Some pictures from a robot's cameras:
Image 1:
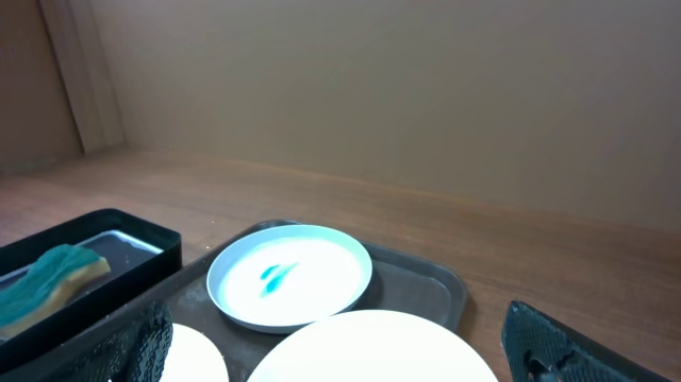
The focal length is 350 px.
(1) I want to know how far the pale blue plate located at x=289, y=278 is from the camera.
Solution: about 407 mm
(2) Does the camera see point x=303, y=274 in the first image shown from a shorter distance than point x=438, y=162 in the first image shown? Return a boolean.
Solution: true
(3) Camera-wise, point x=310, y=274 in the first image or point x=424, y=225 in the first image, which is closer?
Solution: point x=310, y=274 in the first image
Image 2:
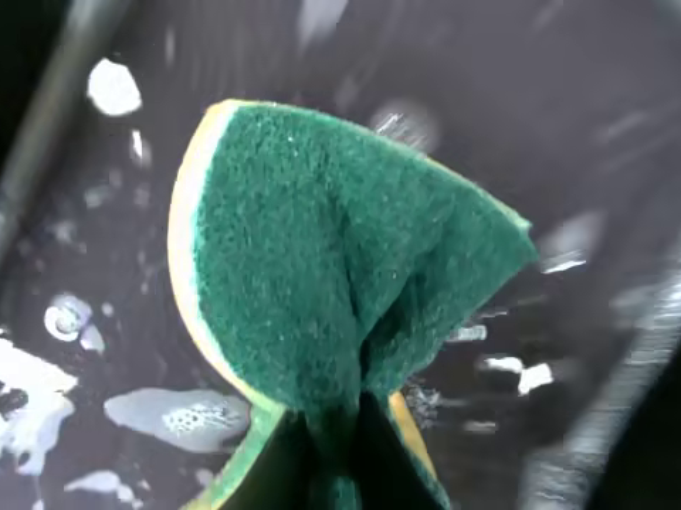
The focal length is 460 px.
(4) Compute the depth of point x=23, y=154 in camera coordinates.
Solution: about 104 mm
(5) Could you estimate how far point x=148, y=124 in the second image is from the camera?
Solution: about 106 mm
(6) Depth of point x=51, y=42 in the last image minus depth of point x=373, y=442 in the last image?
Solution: about 28 mm
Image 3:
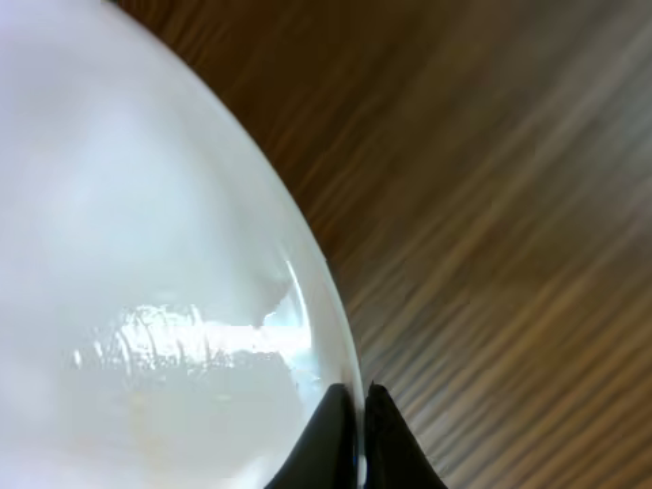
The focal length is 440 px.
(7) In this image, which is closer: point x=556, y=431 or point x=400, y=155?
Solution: point x=400, y=155
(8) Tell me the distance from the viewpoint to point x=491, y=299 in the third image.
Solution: about 121 mm
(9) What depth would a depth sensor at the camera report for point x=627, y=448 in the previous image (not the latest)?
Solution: about 139 mm
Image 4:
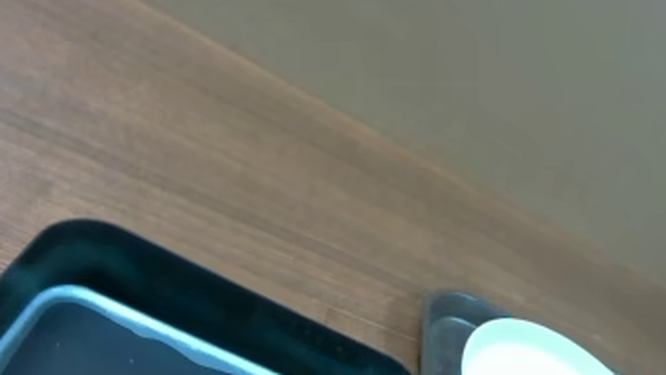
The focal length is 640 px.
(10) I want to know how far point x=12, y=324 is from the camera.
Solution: about 274 mm
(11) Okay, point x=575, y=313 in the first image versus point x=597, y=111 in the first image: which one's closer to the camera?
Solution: point x=575, y=313 in the first image
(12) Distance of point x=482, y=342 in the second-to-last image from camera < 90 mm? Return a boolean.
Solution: false
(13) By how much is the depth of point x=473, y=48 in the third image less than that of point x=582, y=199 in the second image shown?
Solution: 25 mm
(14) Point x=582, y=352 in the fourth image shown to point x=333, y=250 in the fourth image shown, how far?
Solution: about 203 mm
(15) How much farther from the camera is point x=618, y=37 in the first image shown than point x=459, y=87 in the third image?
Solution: 336 mm
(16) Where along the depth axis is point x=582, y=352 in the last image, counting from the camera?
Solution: about 454 mm
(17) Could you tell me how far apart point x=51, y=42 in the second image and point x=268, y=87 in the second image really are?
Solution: about 48 mm
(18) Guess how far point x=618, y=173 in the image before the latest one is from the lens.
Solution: about 107 mm
